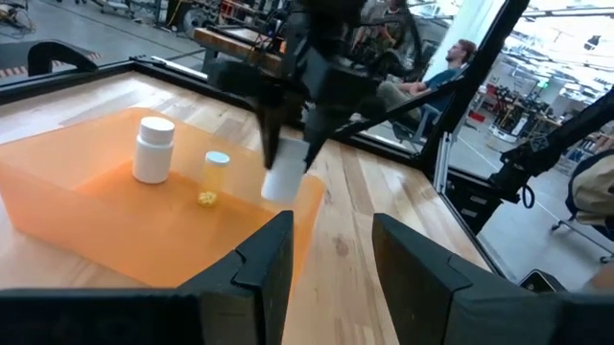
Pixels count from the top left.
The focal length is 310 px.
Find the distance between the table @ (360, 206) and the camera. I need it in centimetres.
Approximately 51.6 cm
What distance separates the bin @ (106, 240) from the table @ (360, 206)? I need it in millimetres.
Approximately 367 mm
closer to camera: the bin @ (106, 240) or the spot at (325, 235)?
The bin @ (106, 240)
